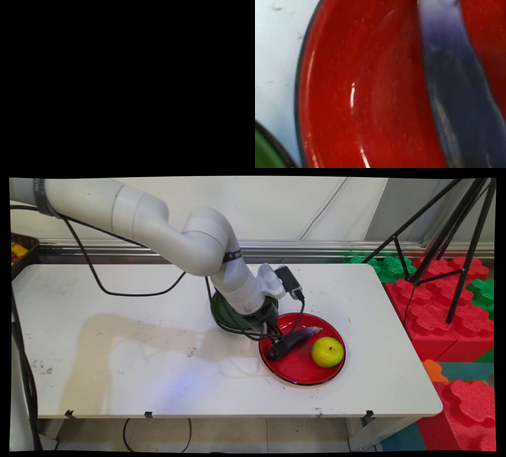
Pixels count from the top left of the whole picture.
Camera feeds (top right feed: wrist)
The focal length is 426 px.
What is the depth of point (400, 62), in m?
0.274
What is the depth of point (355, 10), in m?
0.262
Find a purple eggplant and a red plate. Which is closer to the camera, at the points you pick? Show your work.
Purple eggplant: at (479, 161), depth ~ 22.3 cm
Red plate: at (360, 155), depth ~ 26.1 cm
Comparison: 22.3 < 26.1
Closer to the camera: purple eggplant
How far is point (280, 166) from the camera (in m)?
0.238
